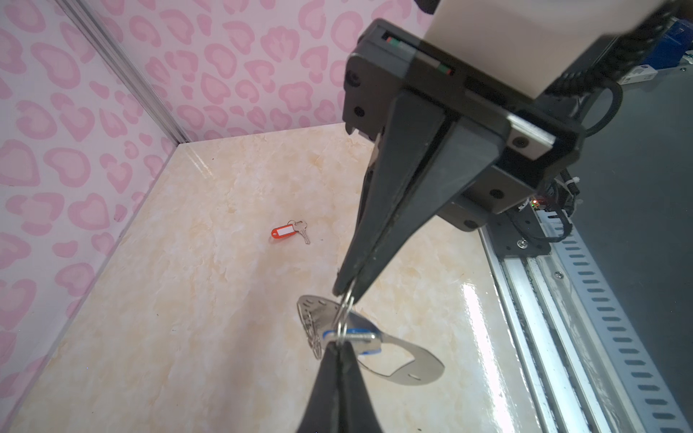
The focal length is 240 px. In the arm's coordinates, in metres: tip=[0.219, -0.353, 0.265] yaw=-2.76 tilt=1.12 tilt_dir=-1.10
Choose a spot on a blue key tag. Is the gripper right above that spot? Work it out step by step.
Blue key tag: pixel (362, 337)
Going straight down, the gripper lands at: (374, 393)
Gap right in the image ≈ 0.010 m (measured parallel to the ground, though from here the point appears left of the landing spot)
Gap up in the image ≈ 0.007 m
Image right, in the arm's axes = (cos(yaw), sin(yaw)) = (cos(-2.76), sin(-2.76)) = (-0.928, -0.372)
Image up, in the arm's axes = (-sin(yaw), cos(yaw)) = (0.372, -0.928)
Move = gap right · image right + gap up · image up = 0.010 · (-0.928, -0.372) + 0.007 · (0.372, -0.928) = (-0.007, -0.010) m
Target = tip + move = (0.219, -0.353) + (-0.007, -0.010) = (0.212, -0.363) m
Length of the move = √((-0.007)² + (-0.010)²) = 0.012 m
Lined up (within 0.02 m)? 0.012 < 0.02, so yes
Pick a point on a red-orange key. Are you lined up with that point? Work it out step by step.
Red-orange key: pixel (287, 232)
Going straight down, the gripper lands at: (374, 393)
Gap right in the image ≈ -0.135 m
Gap up in the image ≈ 0.231 m
Image right, in the arm's axes = (cos(yaw), sin(yaw)) = (cos(-2.76), sin(-2.76)) = (-0.928, -0.372)
Image up, in the arm's axes = (-sin(yaw), cos(yaw)) = (0.372, -0.928)
Move = gap right · image right + gap up · image up = -0.135 · (-0.928, -0.372) + 0.231 · (0.372, -0.928) = (0.211, -0.164) m
Target = tip + move = (0.219, -0.353) + (0.211, -0.164) = (0.430, -0.517) m
Length of the move = √(0.211² + (-0.164)²) = 0.267 m
Lined up (within 0.02 m)? 0.267 ≥ 0.02, so no
